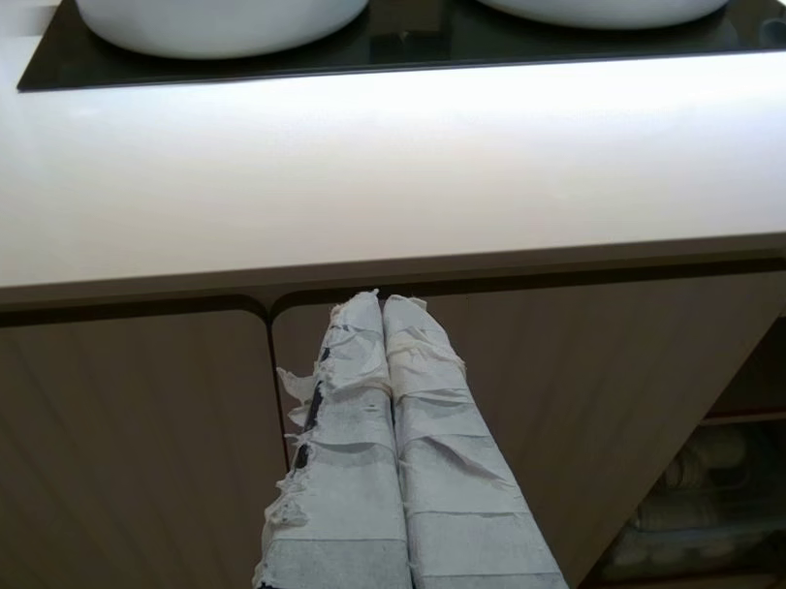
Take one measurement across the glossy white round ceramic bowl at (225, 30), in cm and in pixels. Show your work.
Physical size ≈ 26.2 cm
Edges: (91, 30), (338, 30)
Size in pixels = 338 − 91 = 247 px
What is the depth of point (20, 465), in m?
0.600
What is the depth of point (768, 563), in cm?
113.7
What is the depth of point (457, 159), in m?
0.522
